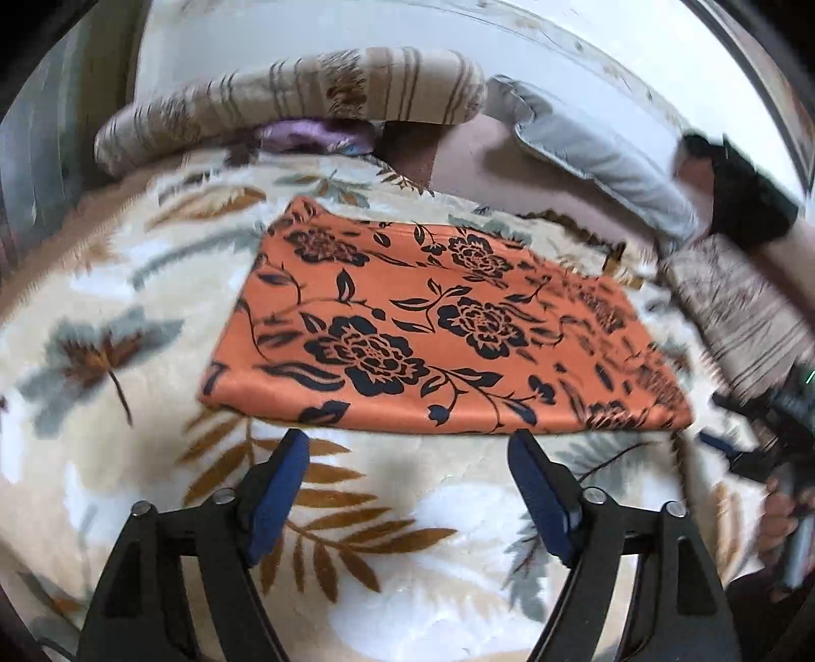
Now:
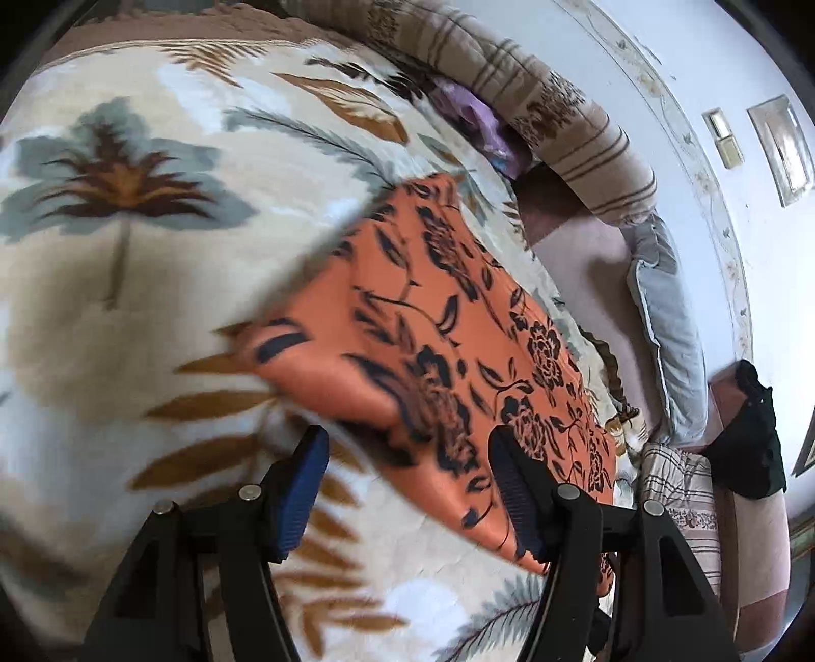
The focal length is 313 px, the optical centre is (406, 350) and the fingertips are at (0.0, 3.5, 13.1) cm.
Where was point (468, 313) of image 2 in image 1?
[363, 275]
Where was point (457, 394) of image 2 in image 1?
[383, 333]
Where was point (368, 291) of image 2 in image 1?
[270, 315]
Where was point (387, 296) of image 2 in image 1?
[287, 308]
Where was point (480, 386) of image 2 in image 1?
[404, 316]
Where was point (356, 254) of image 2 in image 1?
[247, 301]
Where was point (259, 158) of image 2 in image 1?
[167, 290]
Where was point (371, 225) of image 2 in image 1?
[253, 275]
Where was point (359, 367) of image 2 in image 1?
[264, 372]
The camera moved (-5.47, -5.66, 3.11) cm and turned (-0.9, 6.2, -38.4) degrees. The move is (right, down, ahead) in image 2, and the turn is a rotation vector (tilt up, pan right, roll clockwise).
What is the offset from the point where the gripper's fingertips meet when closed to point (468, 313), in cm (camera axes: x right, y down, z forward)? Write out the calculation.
In image 1: (363, 275)
Lens distortion: small
Without the rotation = (363, 275) rotated by (0.9, -6.2, 38.4) degrees = (389, 248)
Shift in x = 389 - 468 = -79 px
Pixels from centre = 389 - 406 = -17 px
Depth = (focal length * move right - pixels from centre * move ahead) / shift = (313 * (-5.47) - (-17) * 3.11) / (-79) = (-1712.11 - (-52.87)) / (-79) = -1659.24 / (-79) = 21.0 cm
Right of the camera = (x - centre x) * depth / focal length = (468 - 406) * 21.0 / 313 = 4.2 cm
Down from the camera = (y - centre y) * depth / focal length = (313 - 350) * 21.0 / 313 = -2.5 cm
From the fingertips = (right, down, depth) - fingertips = (4.2, -2.5, 21.0) - (0.0, 3.5, 13.1) = (4.2, -6.0, 7.9) cm
Is that point where the fingertips would close? no
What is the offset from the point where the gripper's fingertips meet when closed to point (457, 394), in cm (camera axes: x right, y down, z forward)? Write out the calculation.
In image 1: (383, 333)
Lens distortion: small
Without the rotation = (383, 333) rotated by (0.9, -6.2, 38.4) degrees = (368, 306)
Shift in x = 368 - 457 = -89 px
Pixels from centre = 368 - 406 = -38 px
Depth = (focal length * move right - pixels from centre * move ahead) / shift = (313 * (-5.47) - (-38) * 3.11) / (-89) = (-1712.11 - (-118.18)) / (-89) = -1593.93 / (-89) = 17.9 cm
Right of the camera = (x - centre x) * depth / focal length = (457 - 406) * 17.9 / 313 = 2.9 cm
Down from the camera = (y - centre y) * depth / focal length = (394 - 350) * 17.9 / 313 = 2.5 cm
From the fingertips = (right, down, depth) - fingertips = (2.9, 2.5, 17.9) - (0.0, 3.5, 13.1) = (2.9, -1.0, 4.8) cm
Is that point where the fingertips would close? no
